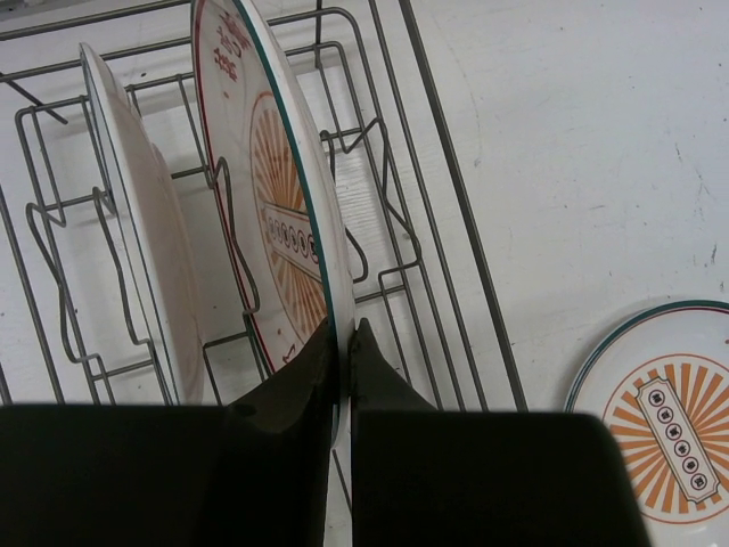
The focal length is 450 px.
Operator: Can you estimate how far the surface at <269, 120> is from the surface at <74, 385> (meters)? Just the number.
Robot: 0.257
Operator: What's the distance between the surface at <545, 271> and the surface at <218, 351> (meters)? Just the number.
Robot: 0.241
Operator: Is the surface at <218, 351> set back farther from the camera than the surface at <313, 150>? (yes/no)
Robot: Yes
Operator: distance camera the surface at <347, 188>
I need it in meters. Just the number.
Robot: 0.316
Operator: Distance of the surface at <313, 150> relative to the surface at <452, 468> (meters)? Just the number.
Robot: 0.106
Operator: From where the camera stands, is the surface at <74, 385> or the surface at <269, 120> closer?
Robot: surface at <269, 120>
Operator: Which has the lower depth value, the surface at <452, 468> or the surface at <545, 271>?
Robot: surface at <452, 468>
